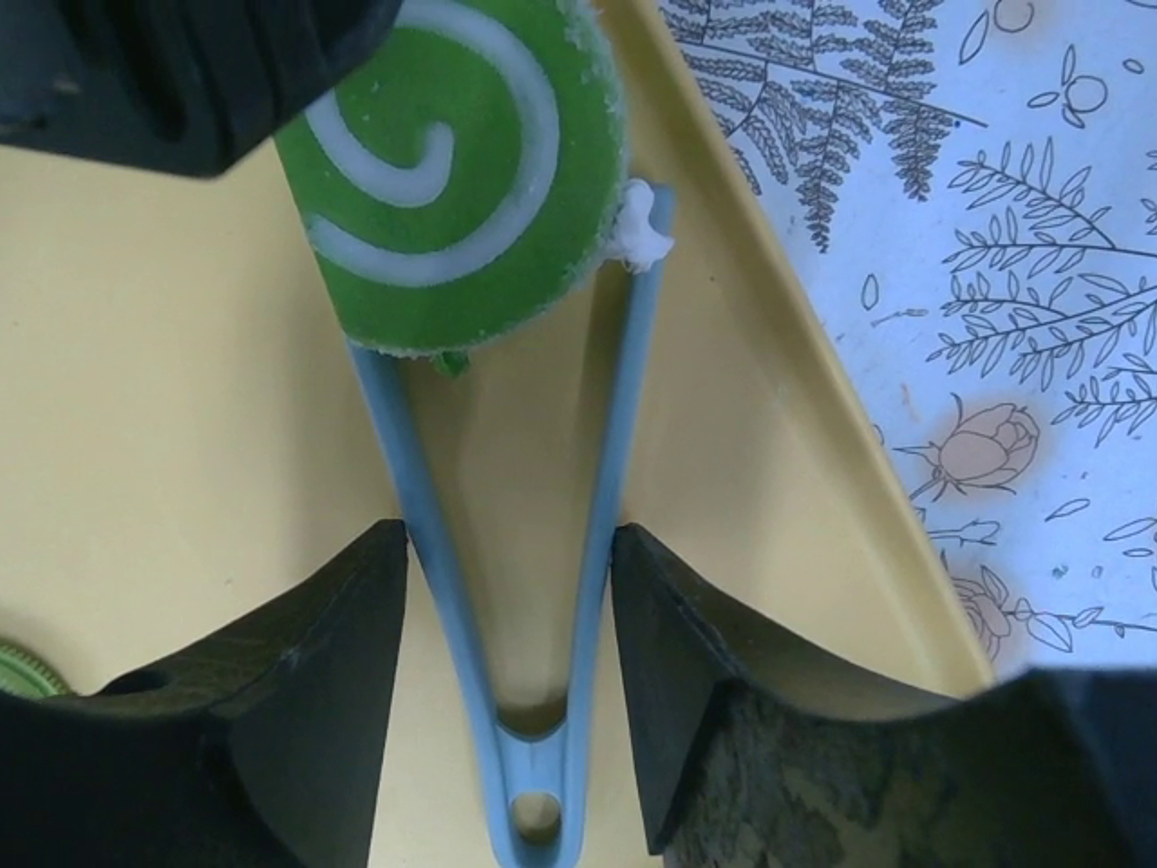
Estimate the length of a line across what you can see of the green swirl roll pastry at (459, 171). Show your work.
Physical span: about 4.6 cm
Edges: (306, 227), (622, 112)
Span in pixels = sqrt((622 - 306)^2 + (227 - 112)^2) = 336 px
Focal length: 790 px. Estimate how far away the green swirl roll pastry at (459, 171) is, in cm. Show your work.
Distance from the camera = focal length * physical span / span in pixels = 790 * 4.6 / 336 = 10.8 cm
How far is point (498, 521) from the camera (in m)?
0.154
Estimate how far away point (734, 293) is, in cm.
14.2
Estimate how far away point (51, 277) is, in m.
0.144
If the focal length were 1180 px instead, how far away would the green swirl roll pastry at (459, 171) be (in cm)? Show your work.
Distance from the camera = focal length * physical span / span in pixels = 1180 * 4.6 / 336 = 16.2 cm
